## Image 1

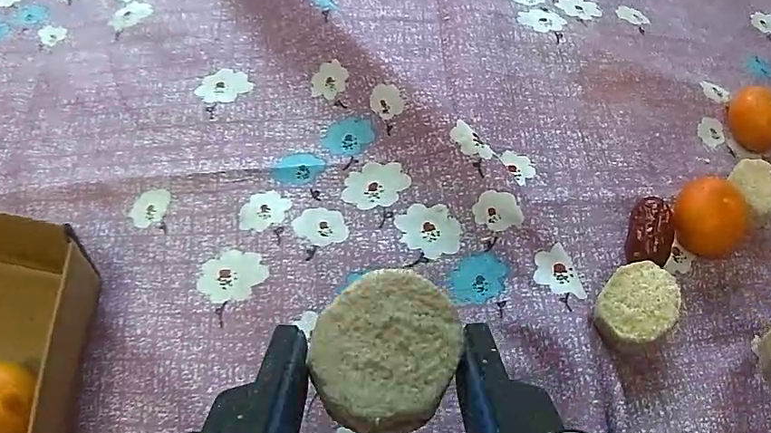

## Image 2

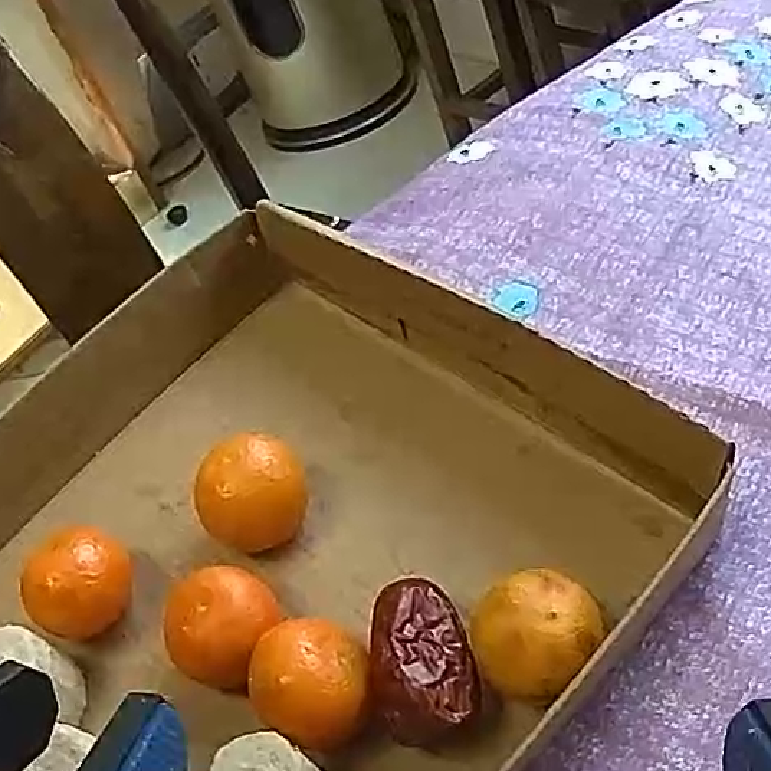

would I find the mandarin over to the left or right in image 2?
Left.
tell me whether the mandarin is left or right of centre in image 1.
Right.
